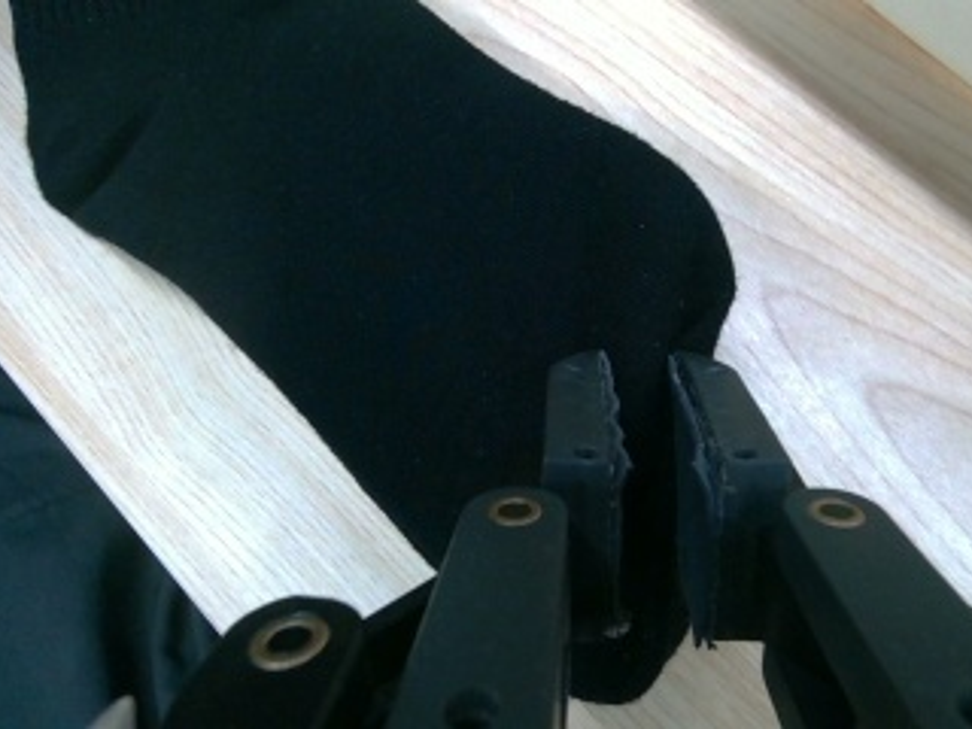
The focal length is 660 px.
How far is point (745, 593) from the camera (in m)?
0.074
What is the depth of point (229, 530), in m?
0.145
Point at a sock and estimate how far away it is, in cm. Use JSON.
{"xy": [423, 235], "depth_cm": 13.0}
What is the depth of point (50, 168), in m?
0.154
